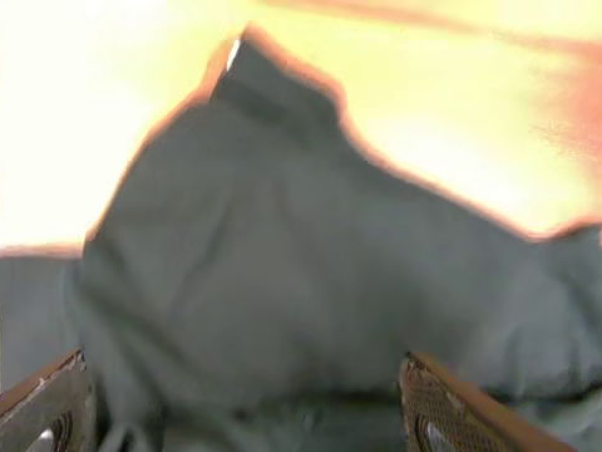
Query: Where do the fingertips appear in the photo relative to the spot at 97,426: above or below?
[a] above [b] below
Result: [a]
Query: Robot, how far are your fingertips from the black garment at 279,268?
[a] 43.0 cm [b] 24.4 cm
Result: [b]
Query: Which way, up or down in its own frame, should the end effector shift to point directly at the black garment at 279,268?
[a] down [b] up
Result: [a]
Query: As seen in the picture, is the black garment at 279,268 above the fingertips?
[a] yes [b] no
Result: [a]
